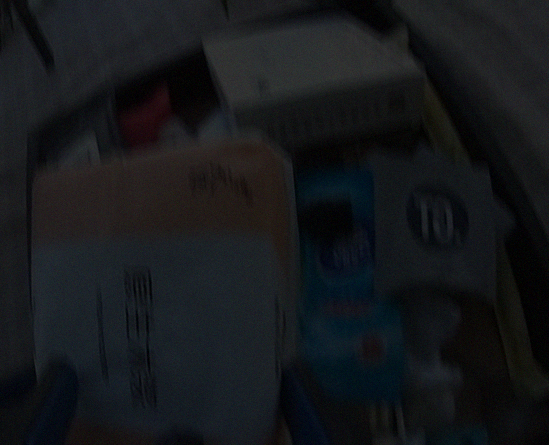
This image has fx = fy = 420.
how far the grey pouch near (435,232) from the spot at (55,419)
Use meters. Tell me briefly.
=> The distance is about 0.169 meters.
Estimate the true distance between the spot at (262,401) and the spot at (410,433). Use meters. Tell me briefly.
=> Straight line: 0.118 meters.
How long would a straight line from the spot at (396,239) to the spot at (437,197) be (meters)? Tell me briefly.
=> 0.033 meters
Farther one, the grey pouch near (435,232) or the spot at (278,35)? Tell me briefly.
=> The spot at (278,35) is more distant.
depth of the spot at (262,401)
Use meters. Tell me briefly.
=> The camera is 0.099 meters from the spot at (262,401).
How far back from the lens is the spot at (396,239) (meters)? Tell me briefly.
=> 0.183 meters or so.
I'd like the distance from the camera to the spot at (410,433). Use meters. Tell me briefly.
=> Around 0.177 meters.
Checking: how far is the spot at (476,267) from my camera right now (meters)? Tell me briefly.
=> Approximately 0.181 meters.
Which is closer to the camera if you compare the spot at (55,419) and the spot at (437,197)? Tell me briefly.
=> The nearer one is the spot at (55,419).
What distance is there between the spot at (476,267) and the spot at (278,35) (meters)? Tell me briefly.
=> Roughly 0.181 meters in a straight line.
